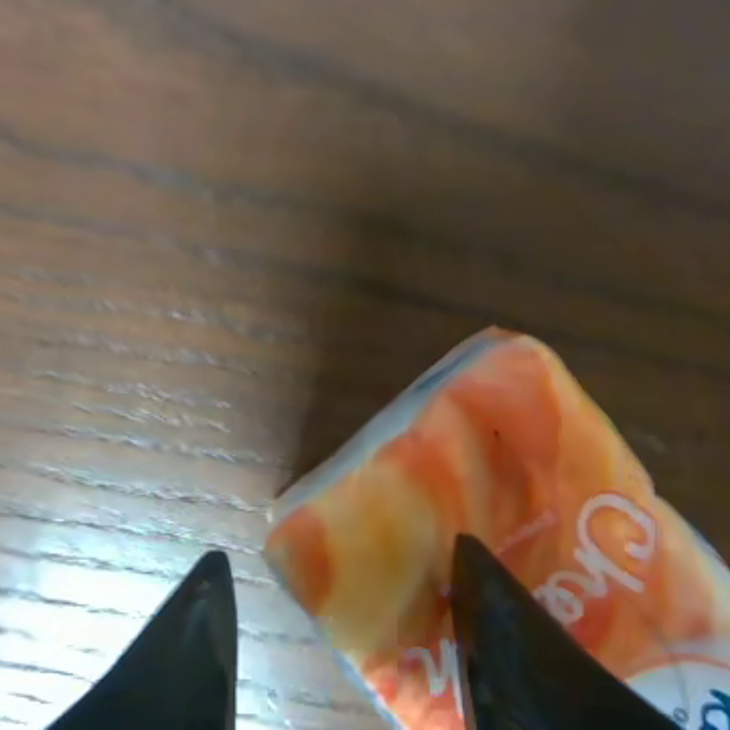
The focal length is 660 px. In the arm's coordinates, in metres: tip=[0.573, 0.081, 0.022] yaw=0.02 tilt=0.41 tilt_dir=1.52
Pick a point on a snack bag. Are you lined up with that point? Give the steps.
Snack bag: at (491, 459)
Going straight down, the gripper lands at: (325, 603)
Gap right in the image ≈ 0.022 m
Gap up in the image ≈ 0.022 m
Image right, in the arm's axes = (cos(yaw), sin(yaw)) = (cos(0.02), sin(0.02)) = (1.000, 0.020)
Image up, in the arm's axes = (-sin(yaw), cos(yaw)) = (-0.020, 1.000)
Move = gap right × image right + gap up × image up = 0.022 × (1.000, 0.020) + 0.022 × (-0.020, 1.000) = (0.022, 0.022) m
Target = tip + move = (0.573, 0.081) + (0.022, 0.022) = (0.595, 0.103) m
Distance to move = √(0.022² + 0.022²) = 0.031 m
Lined up (within 0.02 m)? 0.031 ≥ 0.02, so no
